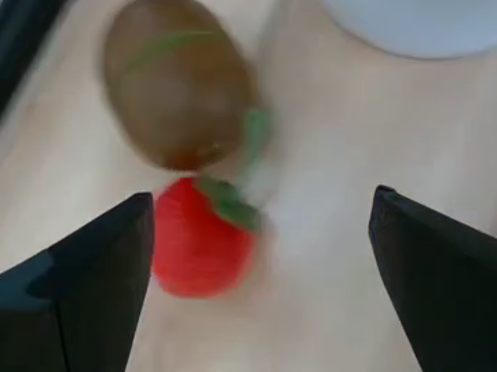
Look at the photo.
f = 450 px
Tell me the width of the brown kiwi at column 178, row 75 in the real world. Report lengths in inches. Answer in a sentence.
From the image, the width of the brown kiwi at column 178, row 75 is estimated at 1.8 inches.
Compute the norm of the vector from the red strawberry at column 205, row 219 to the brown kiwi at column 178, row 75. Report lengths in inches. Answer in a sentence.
A string stretched from the red strawberry at column 205, row 219 to the brown kiwi at column 178, row 75 would measure 1.8 inches.
